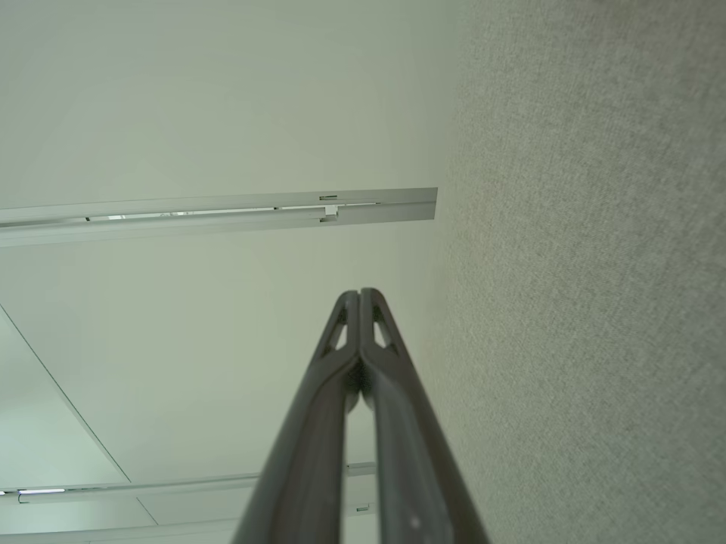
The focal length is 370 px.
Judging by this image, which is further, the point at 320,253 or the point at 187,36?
the point at 320,253

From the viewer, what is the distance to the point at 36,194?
666mm

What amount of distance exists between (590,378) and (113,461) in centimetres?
136.3

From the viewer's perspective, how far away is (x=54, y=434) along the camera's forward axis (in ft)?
3.22

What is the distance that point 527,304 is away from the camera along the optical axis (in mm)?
224

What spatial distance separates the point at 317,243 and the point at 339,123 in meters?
0.24

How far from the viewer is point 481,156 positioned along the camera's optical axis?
279 millimetres

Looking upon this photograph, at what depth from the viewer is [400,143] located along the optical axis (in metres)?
0.69

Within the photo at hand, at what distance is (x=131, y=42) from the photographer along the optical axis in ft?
1.81

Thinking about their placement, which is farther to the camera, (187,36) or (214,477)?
(214,477)

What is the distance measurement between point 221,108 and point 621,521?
0.70 m

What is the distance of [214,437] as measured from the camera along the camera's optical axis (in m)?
1.08

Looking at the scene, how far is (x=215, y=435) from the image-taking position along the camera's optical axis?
42.53 inches

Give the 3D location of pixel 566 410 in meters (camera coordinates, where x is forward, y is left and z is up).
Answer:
(0.196, -0.105, -0.072)

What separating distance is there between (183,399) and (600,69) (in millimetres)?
1093

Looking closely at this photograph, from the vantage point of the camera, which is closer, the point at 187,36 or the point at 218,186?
the point at 187,36

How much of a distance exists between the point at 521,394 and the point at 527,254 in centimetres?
9.0

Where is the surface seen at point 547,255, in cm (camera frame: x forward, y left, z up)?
(20.4, -9.9, 0.9)

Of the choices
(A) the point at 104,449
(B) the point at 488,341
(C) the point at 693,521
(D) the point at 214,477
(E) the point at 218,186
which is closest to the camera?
(C) the point at 693,521

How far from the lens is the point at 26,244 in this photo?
696 millimetres

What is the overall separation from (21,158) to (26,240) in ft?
0.54

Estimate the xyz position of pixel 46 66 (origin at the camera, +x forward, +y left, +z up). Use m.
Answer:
(0.555, 0.505, 0.329)

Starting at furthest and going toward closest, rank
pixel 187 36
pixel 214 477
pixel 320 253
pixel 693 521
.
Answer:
pixel 214 477 > pixel 320 253 > pixel 187 36 > pixel 693 521
